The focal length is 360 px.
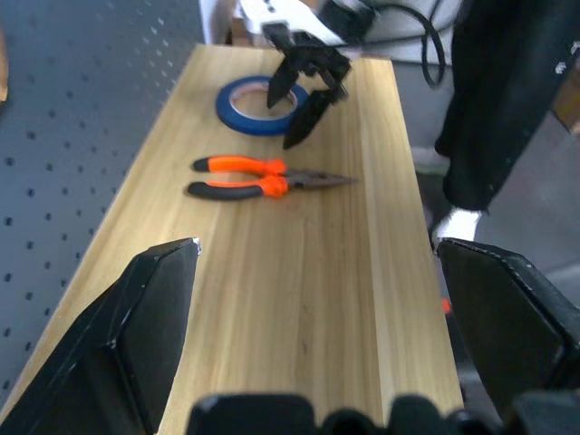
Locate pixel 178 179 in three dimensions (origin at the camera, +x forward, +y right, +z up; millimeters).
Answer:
(345, -108, 39)

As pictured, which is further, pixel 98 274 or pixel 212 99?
pixel 212 99

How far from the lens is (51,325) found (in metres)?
0.247

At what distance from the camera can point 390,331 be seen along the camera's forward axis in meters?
0.263

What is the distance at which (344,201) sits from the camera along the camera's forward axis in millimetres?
343

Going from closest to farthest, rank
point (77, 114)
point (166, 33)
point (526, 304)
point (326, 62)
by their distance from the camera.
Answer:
point (526, 304)
point (77, 114)
point (326, 62)
point (166, 33)

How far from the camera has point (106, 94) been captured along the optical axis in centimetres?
29.4

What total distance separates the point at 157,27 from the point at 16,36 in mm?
209

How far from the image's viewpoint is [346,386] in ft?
0.774

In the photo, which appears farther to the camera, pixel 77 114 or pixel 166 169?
pixel 166 169

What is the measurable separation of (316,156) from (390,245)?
128mm

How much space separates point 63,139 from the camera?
0.804 ft

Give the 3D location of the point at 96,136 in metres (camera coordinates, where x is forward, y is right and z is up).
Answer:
(0.286, -0.157, 0.068)

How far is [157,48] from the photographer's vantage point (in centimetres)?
38.4

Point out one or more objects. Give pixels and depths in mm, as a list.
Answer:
- pliers (275, 186): 336 mm

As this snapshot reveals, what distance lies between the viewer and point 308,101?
14.73 inches

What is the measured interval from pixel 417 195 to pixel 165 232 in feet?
0.794
